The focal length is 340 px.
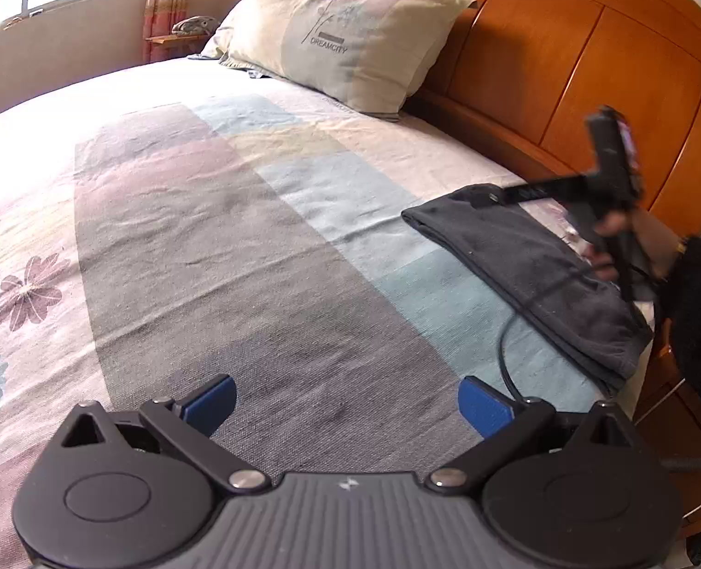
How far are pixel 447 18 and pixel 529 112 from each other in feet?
0.855

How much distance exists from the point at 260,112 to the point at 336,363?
545 millimetres

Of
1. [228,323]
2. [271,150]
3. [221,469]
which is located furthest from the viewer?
[271,150]

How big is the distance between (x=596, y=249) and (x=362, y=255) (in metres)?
0.238

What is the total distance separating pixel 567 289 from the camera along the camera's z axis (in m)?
0.337

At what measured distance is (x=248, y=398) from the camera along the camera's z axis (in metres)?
0.220

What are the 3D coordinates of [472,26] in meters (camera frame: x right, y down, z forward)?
(0.275, -0.587, 0.581)

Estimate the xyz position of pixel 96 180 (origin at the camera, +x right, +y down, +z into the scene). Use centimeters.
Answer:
(-34.4, -14.6, 36.0)

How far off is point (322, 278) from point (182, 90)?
71.8cm

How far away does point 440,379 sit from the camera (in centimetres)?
26.4

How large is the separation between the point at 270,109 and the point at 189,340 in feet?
1.784

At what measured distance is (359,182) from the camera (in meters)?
0.455

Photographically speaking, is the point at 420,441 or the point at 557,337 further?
the point at 557,337

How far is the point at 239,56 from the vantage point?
0.861m

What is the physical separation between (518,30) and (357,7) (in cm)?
34.9

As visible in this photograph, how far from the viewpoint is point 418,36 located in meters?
0.563

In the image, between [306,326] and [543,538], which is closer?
[543,538]

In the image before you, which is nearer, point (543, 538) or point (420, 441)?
point (543, 538)

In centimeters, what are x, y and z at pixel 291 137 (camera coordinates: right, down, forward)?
(-9.6, -24.2, 52.5)

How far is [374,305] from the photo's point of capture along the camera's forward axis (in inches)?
11.95

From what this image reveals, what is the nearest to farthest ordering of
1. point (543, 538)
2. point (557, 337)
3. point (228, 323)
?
point (543, 538) < point (228, 323) < point (557, 337)

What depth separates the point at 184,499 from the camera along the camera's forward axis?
0.165ft

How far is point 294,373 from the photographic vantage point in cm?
24.2
